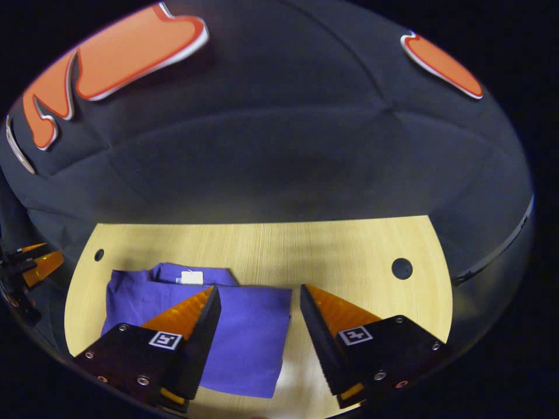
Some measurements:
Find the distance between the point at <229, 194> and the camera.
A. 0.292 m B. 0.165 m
A
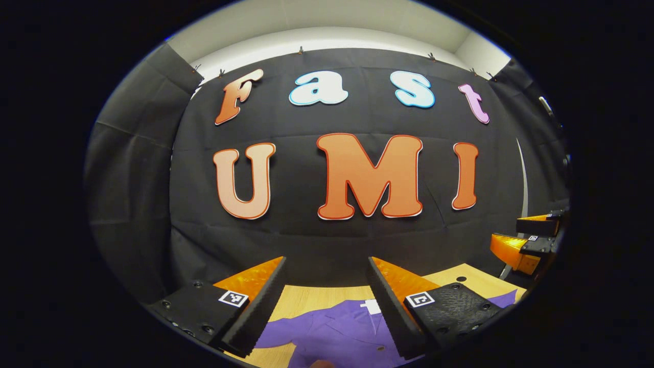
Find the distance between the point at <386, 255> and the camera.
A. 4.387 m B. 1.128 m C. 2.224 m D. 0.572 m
D
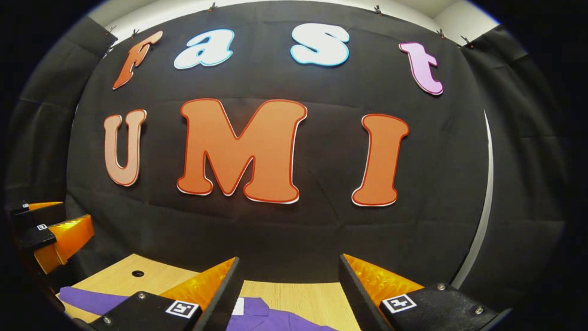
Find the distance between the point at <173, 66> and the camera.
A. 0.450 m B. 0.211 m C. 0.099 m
A
